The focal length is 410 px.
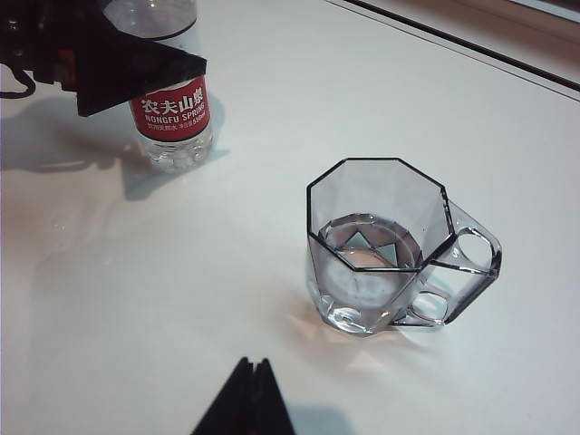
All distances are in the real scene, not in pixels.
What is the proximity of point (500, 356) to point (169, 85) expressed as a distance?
0.957 ft

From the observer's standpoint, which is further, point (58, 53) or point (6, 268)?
point (6, 268)

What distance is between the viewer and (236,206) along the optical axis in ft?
1.147

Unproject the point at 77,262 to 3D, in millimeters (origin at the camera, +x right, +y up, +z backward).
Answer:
(-166, -35, -317)

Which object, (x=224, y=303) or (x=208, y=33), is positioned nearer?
(x=224, y=303)

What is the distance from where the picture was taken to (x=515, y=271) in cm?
31.4

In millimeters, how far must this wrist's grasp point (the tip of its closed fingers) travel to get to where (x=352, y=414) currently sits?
184

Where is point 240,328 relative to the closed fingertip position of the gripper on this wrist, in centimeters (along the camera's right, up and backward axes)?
(-2.9, -4.1, -19.0)

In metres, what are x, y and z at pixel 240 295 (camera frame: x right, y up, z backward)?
(-0.040, -0.058, -0.300)

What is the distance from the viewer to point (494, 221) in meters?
0.341

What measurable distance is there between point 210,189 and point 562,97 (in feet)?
1.247

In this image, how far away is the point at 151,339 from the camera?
0.281 metres

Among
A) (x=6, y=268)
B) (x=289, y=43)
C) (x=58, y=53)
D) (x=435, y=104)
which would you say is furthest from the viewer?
(x=289, y=43)

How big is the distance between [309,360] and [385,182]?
12.6 cm

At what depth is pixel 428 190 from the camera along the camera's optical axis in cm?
23.5

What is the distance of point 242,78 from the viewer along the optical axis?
457 mm

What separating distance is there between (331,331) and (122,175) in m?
0.229

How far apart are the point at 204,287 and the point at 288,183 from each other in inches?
4.70

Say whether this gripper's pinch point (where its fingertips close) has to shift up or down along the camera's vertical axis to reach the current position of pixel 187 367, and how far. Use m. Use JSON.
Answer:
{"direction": "down", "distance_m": 0.062}

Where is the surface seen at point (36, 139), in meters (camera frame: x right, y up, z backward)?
(-0.248, 0.074, -0.397)

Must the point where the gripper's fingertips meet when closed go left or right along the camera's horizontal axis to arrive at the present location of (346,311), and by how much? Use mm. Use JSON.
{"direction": "right", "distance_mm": 41}

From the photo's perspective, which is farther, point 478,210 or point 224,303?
point 478,210

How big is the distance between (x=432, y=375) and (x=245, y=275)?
0.146m

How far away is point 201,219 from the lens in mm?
341

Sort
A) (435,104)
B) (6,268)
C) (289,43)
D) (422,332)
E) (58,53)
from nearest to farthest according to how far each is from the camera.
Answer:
1. (58,53)
2. (422,332)
3. (6,268)
4. (435,104)
5. (289,43)

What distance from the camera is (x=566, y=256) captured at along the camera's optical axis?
322 mm

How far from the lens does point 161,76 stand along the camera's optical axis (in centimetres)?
28.3
